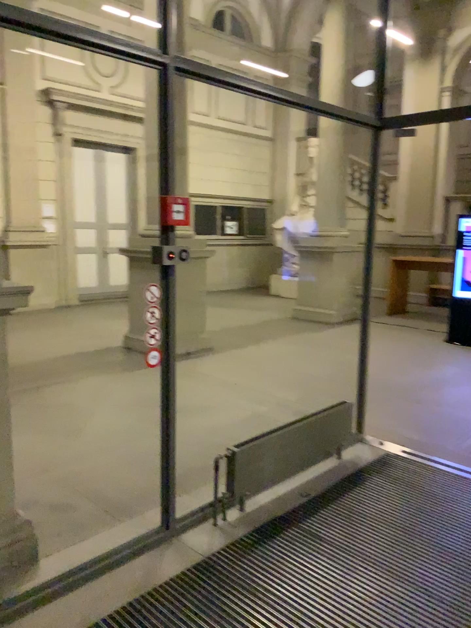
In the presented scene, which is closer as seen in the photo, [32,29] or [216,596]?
[32,29]

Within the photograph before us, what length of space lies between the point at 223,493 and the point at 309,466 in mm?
827

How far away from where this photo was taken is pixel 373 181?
3.73 meters

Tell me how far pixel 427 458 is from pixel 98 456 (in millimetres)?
2302

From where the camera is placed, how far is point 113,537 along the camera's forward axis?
8.57 ft

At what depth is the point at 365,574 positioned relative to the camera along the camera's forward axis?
2420mm

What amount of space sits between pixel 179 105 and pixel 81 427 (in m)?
2.70

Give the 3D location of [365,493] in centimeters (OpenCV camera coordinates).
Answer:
(80, 114, 318)

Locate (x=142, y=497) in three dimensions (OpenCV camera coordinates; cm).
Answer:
(-54, 112, 304)

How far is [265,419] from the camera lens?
4.56 meters

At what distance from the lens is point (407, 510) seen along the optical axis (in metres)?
2.99

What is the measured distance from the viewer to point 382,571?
244cm

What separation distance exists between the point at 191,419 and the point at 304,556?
75.6 inches

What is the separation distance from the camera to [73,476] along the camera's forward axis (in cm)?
327

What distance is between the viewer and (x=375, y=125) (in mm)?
3617

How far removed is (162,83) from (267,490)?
2291 mm

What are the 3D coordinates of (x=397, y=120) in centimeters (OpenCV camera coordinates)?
(113, -130, 362)

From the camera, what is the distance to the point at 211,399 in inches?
188

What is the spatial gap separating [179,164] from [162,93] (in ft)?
1.06
